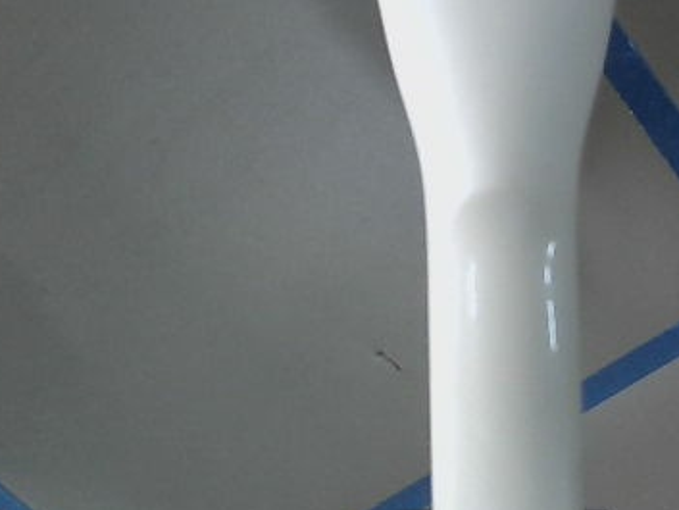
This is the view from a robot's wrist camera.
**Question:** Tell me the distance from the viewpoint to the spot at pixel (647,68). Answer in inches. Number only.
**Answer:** 8.4

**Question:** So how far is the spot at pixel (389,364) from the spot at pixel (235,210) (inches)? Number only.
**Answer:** 2.5

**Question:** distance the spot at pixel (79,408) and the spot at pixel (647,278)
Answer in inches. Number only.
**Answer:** 6.9

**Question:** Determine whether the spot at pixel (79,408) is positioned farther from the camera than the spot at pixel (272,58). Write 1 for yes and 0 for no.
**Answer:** 1

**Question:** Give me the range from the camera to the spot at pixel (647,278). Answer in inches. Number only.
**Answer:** 9.3

